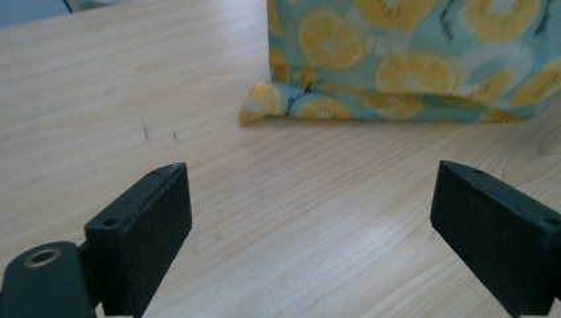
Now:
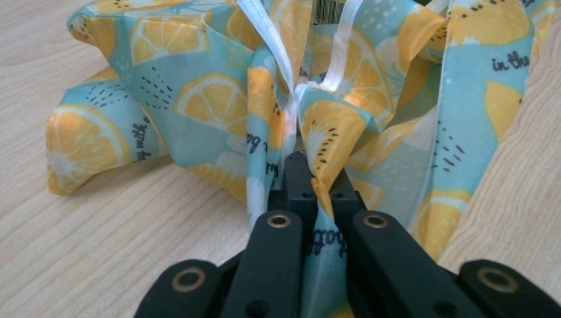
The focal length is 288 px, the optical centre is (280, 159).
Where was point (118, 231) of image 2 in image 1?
[288, 179]
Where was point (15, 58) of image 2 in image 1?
[221, 72]
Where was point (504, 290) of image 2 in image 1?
on the gripper
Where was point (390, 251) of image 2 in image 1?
on the gripper
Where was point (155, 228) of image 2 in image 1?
[311, 182]
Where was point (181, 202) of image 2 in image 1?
[327, 172]
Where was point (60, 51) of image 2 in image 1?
[248, 72]
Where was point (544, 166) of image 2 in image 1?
out of view
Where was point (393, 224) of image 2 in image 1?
on the gripper
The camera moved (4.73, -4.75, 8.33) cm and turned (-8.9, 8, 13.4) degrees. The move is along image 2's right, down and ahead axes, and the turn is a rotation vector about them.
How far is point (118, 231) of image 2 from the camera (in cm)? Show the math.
Match in image 1: (288, 179)
Lens distortion: small
With the camera's turn undone = (288, 179) rotated by (8.9, -8, -13.4) degrees = (247, 137)
Disparity in x = 247 - 118 = 129 px
Pixels from centre = 247 - 280 = -33 px
Depth = (focal length * move right - pixels from centre * move ahead) / disparity = (288 * 4.73 - (-33) * 8.33) / 129 = (1362.24 - (-274.89)) / 129 = 1637.13 / 129 = 12.7 cm
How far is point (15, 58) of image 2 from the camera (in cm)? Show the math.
Match in image 1: (221, 72)
Lens distortion: small
With the camera's turn undone = (221, 72) rotated by (8.9, -8, -13.4) degrees = (146, 39)
Disparity in x = 146 - 15 = 131 px
Pixels from centre = 146 - 280 = -134 px
Depth = (focal length * move right - pixels from centre * move ahead) / disparity = (288 * 4.73 - (-134) * 8.33) / 131 = (1362.24 - (-1116.22)) / 131 = 2478.46 / 131 = 18.9 cm
